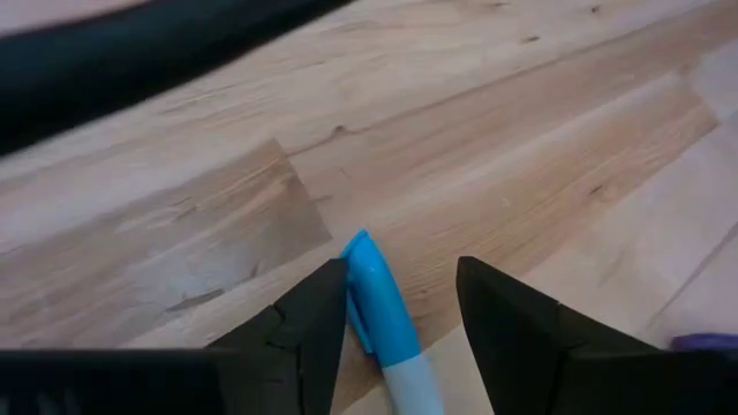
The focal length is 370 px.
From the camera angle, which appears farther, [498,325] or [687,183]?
[687,183]

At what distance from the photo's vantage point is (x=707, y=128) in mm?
223

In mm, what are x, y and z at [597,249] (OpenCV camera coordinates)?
(94, 16, 153)

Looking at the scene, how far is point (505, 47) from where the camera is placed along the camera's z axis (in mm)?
188

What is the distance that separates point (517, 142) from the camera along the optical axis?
0.16m

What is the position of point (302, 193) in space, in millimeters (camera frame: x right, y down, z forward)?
(-22, -6, 120)

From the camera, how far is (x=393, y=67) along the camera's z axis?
0.512ft

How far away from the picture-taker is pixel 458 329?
11.9 cm

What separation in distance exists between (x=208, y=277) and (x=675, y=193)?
217 mm

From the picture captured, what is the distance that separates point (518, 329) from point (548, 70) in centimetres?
16.6

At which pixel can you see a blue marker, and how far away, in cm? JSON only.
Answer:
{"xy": [381, 317], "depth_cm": 10.2}

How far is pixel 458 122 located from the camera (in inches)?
6.11

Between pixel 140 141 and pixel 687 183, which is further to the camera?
pixel 687 183

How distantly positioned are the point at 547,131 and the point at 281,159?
0.12m

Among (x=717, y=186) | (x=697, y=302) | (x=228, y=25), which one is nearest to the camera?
(x=228, y=25)

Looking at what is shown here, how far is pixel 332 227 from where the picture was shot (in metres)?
0.12

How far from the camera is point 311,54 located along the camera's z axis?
144 millimetres

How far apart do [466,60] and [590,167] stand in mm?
76
